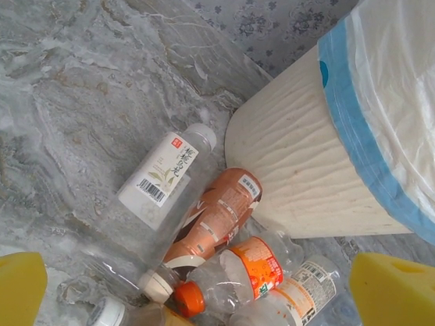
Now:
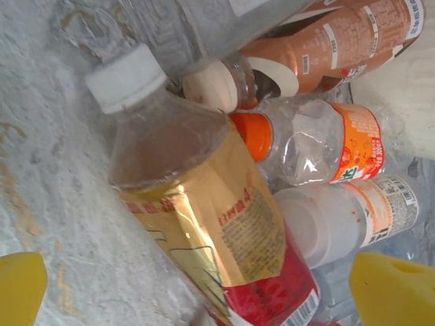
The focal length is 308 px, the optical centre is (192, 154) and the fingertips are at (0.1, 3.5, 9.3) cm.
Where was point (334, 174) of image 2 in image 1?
[253, 294]
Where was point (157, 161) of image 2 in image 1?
out of view
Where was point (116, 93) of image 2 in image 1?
out of view
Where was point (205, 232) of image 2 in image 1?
out of view
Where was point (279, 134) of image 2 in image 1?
[206, 287]
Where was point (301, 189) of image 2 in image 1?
[240, 312]
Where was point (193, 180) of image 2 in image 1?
out of view
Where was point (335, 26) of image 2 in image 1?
[206, 221]
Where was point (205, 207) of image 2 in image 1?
out of view
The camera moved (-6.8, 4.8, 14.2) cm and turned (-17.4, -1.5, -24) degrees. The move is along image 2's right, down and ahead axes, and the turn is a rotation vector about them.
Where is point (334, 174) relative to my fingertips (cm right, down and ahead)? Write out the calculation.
Match in image 1: (253, 294)
Lens distortion: small
Corrected for the turn = (253, 294) rotated by (17.4, 1.5, 24) degrees = (217, 207)
Shift in x = 217 − 334 = -117 px
Pixels from centre = 217 − 192 = 25 px
Depth = (focal length × move right − pixels from centre × move ahead) ÷ shift = (308 × (-6.8) − 25 × 14.2) ÷ (-117) = (-2094.4 − 355) ÷ (-117) = -2449.4 ÷ (-117) = 20.9 cm
Right of the camera = (x − centre x) × depth ÷ focal length = (334 − 192) × 20.9 ÷ 308 = 9.6 cm
Down from the camera = (y − centre y) × depth ÷ focal length = (174 − 154) × 20.9 ÷ 308 = 1.4 cm
Offset = (right, down, depth) − fingertips = (9.6, 1.4, 20.9) − (0.1, 3.5, 9.3) = (9.5, -2.1, 11.6) cm
Between the fingers? no
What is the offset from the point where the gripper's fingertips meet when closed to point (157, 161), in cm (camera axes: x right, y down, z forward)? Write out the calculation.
Match in image 1: out of view, so can't triangulate
Estimated depth ≈ 12.3 cm
Right of the camera = (x − centre x) × depth ÷ focal length = (157 − 192) × 12.3 ÷ 308 = -1.4 cm
Down from the camera = (y − centre y) × depth ÷ focal length = (161 − 154) × 12.3 ÷ 308 = 0.3 cm
Offset = (right, down, depth) − fingertips = (-1.4, 0.3, 12.3) − (0.1, 3.5, 9.3) = (-1.5, -3.2, 3.0) cm
Between the fingers? no
